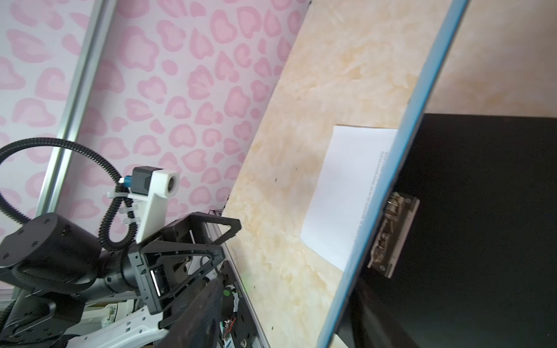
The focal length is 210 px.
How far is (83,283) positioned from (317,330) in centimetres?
31.2

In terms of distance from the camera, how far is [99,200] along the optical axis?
1.898 ft

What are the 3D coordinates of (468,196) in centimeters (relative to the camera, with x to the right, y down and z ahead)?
(20.2, 2.3, 21.7)

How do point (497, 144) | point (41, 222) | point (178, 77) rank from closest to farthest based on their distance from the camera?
point (497, 144), point (41, 222), point (178, 77)

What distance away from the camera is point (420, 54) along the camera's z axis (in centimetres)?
29.4

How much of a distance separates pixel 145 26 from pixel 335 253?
610 mm

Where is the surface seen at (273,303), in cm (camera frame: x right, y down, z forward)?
(-1.0, 23.1, 40.3)

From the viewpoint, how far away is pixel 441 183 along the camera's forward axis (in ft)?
0.78

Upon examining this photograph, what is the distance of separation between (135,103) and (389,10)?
59.0 cm

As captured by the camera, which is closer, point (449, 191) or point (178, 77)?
point (449, 191)

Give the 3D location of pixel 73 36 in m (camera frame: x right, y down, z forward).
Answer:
(-0.425, -0.267, 0.440)

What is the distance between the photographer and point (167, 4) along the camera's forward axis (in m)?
0.49

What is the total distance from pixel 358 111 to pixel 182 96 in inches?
18.40

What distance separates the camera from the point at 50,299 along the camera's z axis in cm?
25.2

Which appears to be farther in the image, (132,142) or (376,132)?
(132,142)

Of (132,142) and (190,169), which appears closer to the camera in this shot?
(132,142)

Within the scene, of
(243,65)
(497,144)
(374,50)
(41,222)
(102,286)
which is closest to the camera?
(497,144)

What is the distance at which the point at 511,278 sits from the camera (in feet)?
0.60

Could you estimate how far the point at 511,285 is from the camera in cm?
18.1

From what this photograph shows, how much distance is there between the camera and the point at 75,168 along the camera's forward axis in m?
0.53

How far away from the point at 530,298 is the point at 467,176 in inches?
4.25

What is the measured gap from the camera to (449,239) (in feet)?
0.73

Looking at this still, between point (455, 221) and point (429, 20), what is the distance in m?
0.27
